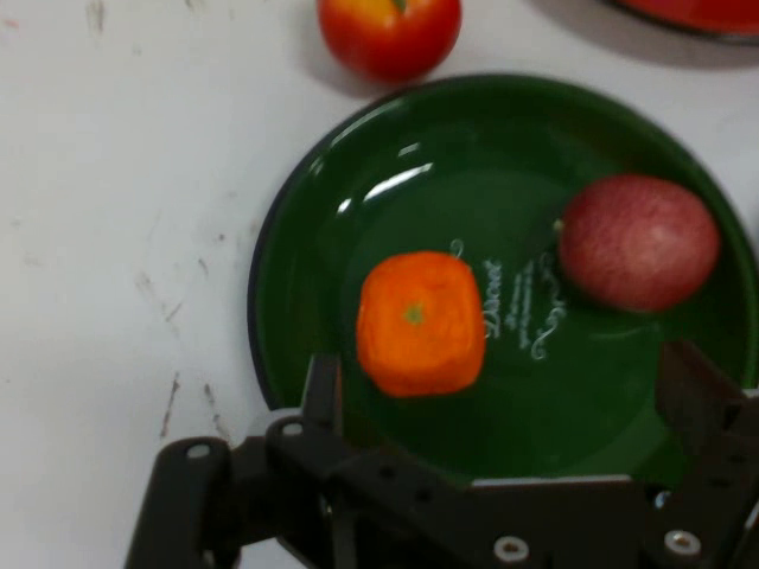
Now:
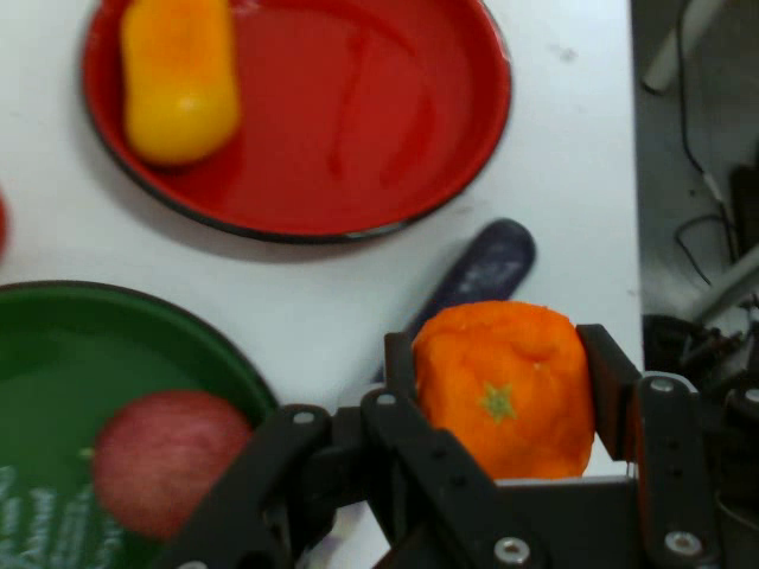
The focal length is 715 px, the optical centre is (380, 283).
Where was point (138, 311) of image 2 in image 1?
[590, 100]
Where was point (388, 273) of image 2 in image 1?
out of view
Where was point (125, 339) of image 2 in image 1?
[567, 130]
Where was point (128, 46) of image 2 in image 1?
out of view
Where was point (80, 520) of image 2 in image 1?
[527, 290]
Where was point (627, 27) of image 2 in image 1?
out of view
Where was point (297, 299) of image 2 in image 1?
[721, 102]
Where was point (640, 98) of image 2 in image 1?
out of view
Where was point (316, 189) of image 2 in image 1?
out of view
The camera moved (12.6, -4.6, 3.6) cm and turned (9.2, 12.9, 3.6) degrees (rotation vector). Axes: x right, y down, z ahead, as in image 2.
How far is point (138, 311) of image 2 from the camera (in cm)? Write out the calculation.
In image 1: (590, 100)
Lens distortion: small
Corrected for the turn = (590, 100) rotated by (-9.2, -12.9, -3.6) degrees = (412, 216)
Disparity in x = 412 - 138 = 274 px
Pixels from centre = 412 - 380 = 32 px
Depth = (focal length * move right - pixels from centre * move ahead) / disparity = (715 * 12.6 - 32 * 3.6) / 274 = (9009 - 115.2) / 274 = 8893.8 / 274 = 32.5 cm
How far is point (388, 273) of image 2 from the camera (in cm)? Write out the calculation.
In image 1: out of view, so can't triangulate
Depth by eye: about 38.9 cm
